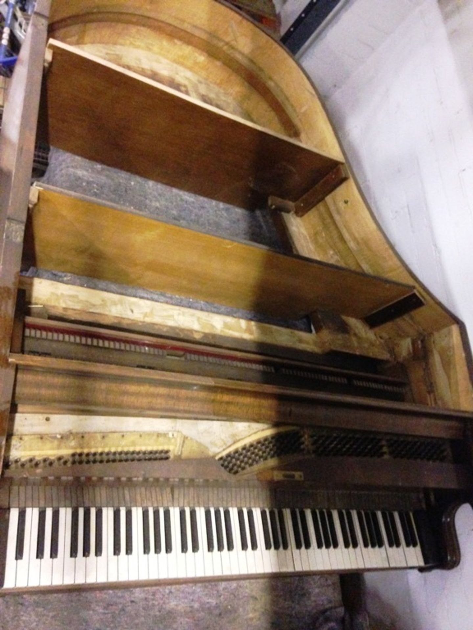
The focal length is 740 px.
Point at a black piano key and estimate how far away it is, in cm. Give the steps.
Location: (41, 534)
Edge pixels: (39, 559), (42, 508)
Size in pixels = √((42 − 39)² + (559 − 508)²) = 51 px
True size ≈ 9.6 cm
Depth = focal length × true size / size in pixels = 740 × 9.6 / 51 = 139.3 cm
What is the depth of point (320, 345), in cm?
205.6
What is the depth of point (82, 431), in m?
1.468
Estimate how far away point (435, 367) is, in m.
2.011
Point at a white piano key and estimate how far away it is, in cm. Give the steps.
Location: (11, 550)
Edge pixels: (9, 588), (14, 508)
Size in pixels = √((14 − 9)² + (588 − 508)²) = 80 px
True size ≈ 14.8 cm
Depth = focal length × true size / size in pixels = 740 × 14.8 / 80 = 136.9 cm
